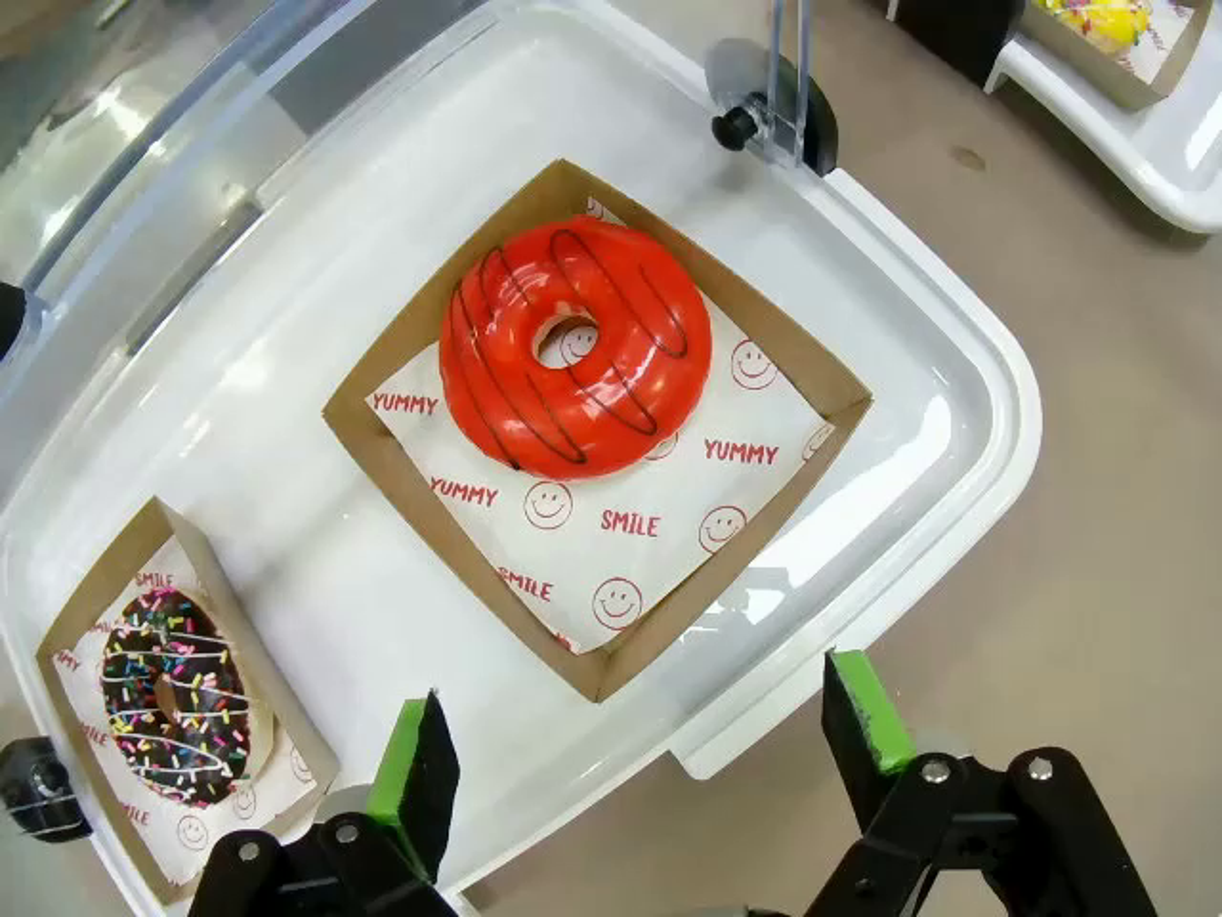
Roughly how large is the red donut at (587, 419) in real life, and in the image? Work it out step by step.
Physical span ≈ 9.0 cm
Edges: (466, 433), (679, 265)
Span in pixels = √((679 − 466)² + (433 − 265)²) = 271 px
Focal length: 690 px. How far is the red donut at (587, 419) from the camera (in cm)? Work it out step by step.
Depth = focal length × physical span / span in pixels = 690 × 9.0 / 271 = 22.9 cm
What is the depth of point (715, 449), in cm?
22.9
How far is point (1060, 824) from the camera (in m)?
0.07
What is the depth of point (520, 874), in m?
0.24
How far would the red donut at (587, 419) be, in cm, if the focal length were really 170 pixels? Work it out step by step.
Depth = focal length × physical span / span in pixels = 170 × 9.0 / 271 = 5.6 cm
